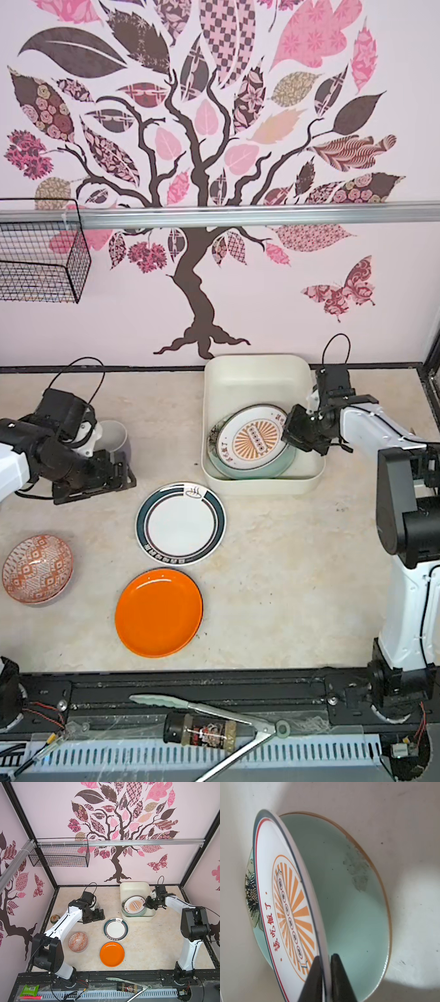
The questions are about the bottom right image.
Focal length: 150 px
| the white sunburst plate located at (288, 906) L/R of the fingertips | left |
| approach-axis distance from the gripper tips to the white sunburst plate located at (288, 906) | 0.07 m |
